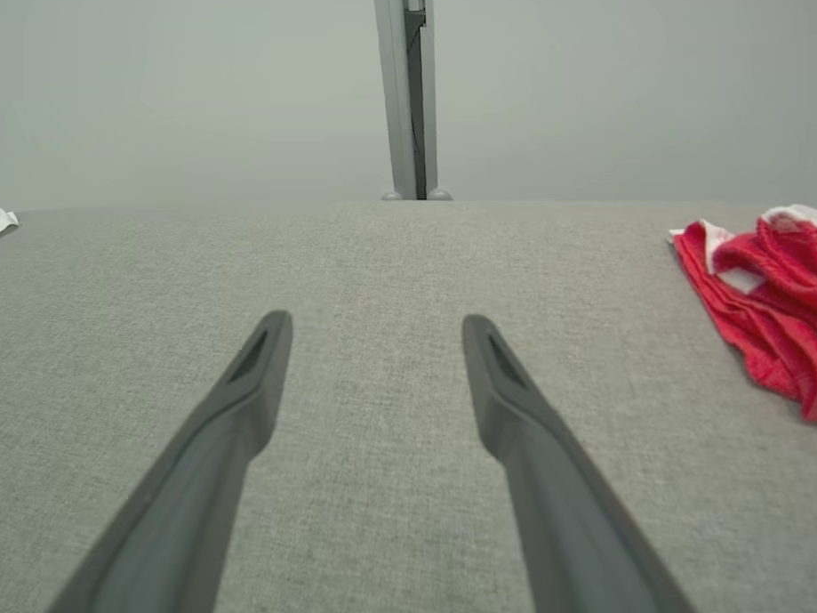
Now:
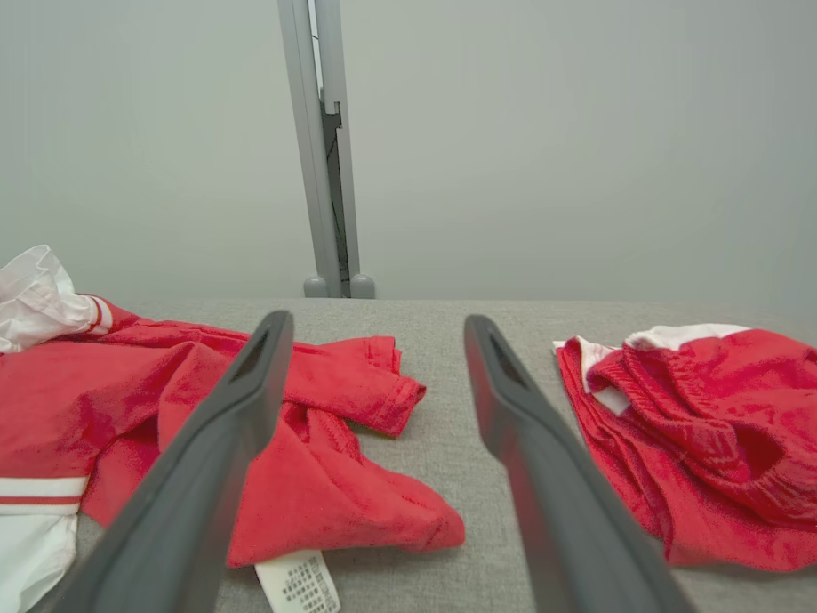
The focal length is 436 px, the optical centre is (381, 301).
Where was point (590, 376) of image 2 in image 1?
[717, 256]
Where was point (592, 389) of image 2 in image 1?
[717, 269]
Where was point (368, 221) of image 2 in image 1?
[449, 133]
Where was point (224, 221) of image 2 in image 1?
[303, 137]
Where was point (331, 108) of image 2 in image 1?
[414, 4]
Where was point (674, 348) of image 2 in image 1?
[815, 224]
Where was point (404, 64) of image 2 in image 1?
out of view
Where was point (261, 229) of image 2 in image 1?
[339, 145]
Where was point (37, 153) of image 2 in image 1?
[124, 72]
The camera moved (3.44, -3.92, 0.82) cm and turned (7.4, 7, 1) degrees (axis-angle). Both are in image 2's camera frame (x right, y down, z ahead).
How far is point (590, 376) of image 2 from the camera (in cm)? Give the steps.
Match in image 1: (717, 256)
Lens distortion: small
Corrected for the turn = (717, 256) rotated by (-7.4, -7, -1) degrees = (637, 309)
Parallax in y = 309 - 376 = -67 px
Pixels from centre = 309 - 301 = 8 px
Depth = (focal length * move down - pixels from centre * move ahead) / parallax = (436 * (-3.92) - 8 * 0.82) / (-67) = (-1709.12 - 6.56) / (-67) = -1715.68 / (-67) = 25.6 cm
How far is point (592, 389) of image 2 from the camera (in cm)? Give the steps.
Match in image 1: (717, 269)
Lens distortion: small
Corrected for the turn = (717, 269) rotated by (-7.4, -7, -1) degrees = (638, 321)
Parallax in y = 321 - 389 = -68 px
Pixels from centre = 321 - 301 = 20 px
Depth = (focal length * move down - pixels from centre * move ahead) / parallax = (436 * (-3.92) - 20 * 0.82) / (-68) = (-1709.12 - 16.4) / (-68) = -1725.52 / (-68) = 25.4 cm
